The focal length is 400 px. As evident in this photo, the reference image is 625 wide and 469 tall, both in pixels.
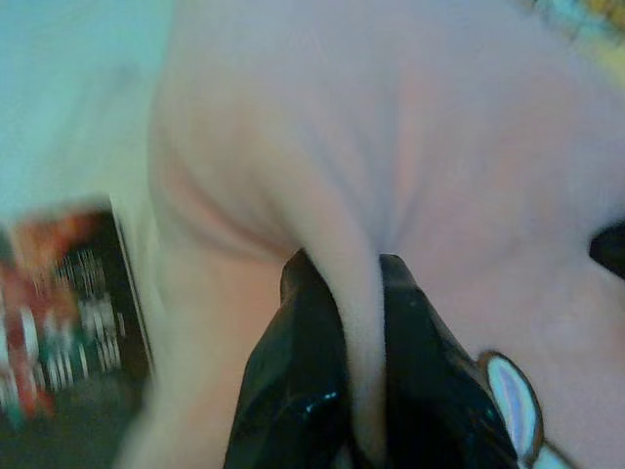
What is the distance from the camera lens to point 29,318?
202 millimetres

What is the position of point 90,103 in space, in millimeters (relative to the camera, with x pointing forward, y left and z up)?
(310, 178, 104)

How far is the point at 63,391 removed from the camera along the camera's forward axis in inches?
7.29

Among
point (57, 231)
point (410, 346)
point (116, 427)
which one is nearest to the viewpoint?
point (410, 346)

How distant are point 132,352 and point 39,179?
0.144 m

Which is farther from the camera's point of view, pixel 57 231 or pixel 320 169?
pixel 57 231

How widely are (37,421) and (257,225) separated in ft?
0.534

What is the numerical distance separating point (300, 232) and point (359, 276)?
1.4 cm

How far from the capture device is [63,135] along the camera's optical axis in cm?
28.6

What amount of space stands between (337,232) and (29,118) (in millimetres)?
322

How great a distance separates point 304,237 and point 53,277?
0.657 ft

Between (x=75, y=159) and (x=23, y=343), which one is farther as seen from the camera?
(x=75, y=159)

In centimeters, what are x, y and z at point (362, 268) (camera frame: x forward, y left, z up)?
(6.8, -0.8, -0.6)

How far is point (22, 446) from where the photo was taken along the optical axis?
172 millimetres

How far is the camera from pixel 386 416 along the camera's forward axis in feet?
0.194

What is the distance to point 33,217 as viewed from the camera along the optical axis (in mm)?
236

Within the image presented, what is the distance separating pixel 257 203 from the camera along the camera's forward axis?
8.9cm

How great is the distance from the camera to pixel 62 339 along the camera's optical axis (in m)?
0.197

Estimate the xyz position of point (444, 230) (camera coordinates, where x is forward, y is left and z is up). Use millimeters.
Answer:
(113, -36, 2)

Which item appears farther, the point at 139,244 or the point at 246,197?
the point at 139,244

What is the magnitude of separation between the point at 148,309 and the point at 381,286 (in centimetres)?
17.0

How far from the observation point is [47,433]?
175mm

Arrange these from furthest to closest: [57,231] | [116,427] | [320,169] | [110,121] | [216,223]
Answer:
[110,121] > [57,231] > [116,427] > [216,223] > [320,169]
